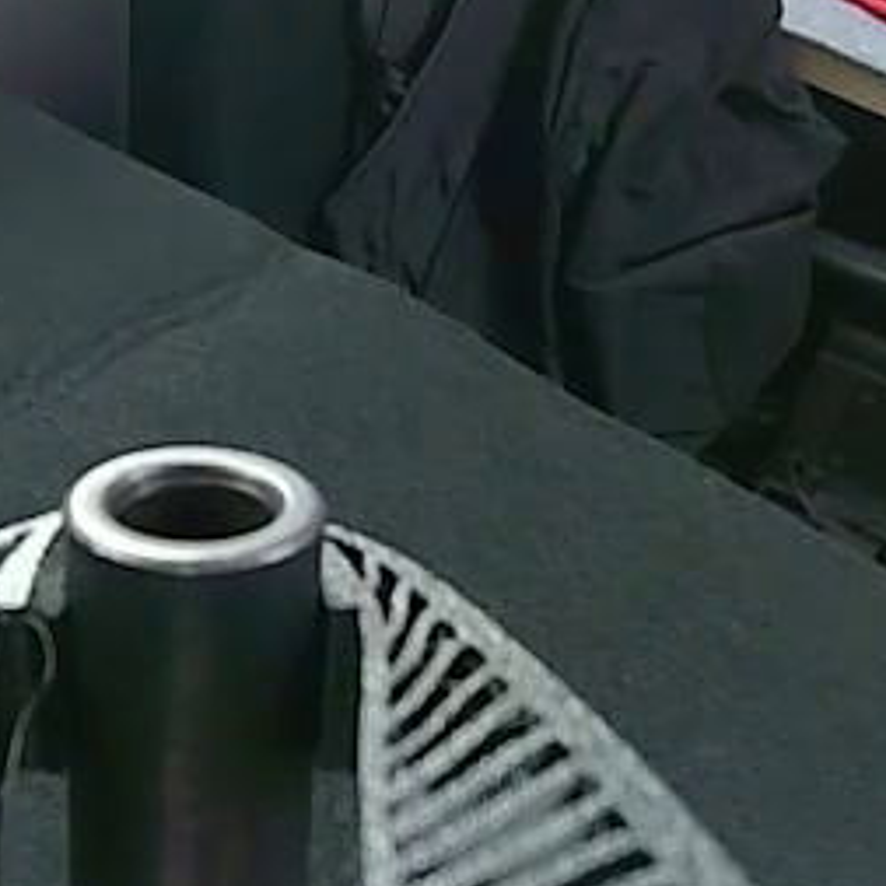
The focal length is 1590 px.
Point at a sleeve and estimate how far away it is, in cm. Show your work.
Pixel: (187, 740)
Opposite edges: (60, 707), (319, 718)
Apparent size = √((319 − 60)² + (718 − 707)²) = 259 px
Physical size ≈ 2.0 cm
Depth = focal length × physical size ÷ apparent size = 1590 × 2.0 ÷ 259 = 12.3 cm
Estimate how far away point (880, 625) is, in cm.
39.5
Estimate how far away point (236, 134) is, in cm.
72.3
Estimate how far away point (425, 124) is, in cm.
78.7
